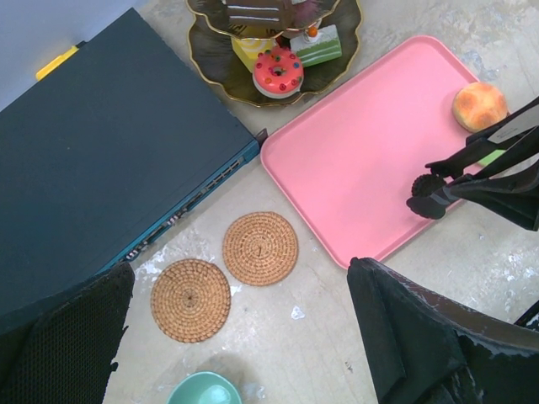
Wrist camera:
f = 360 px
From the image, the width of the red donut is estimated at 6.6 centimetres.
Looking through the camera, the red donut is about 47.7 centimetres away.
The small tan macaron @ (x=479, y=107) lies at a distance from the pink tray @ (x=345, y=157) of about 17.6 centimetres.
